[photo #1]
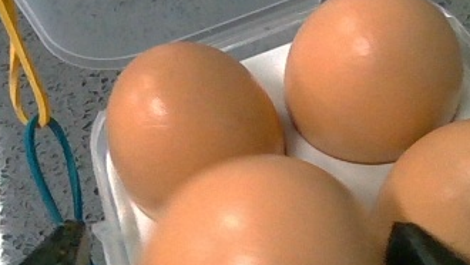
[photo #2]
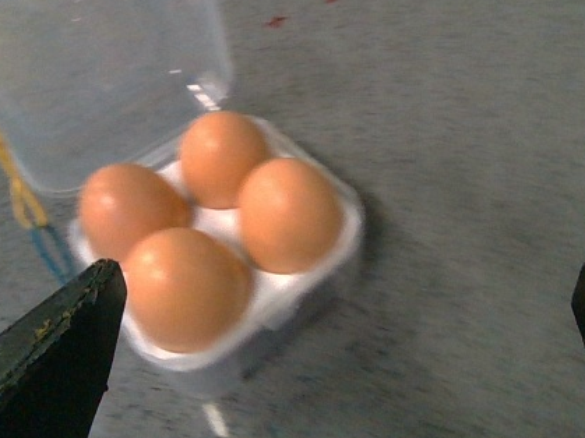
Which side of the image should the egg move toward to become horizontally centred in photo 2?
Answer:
right
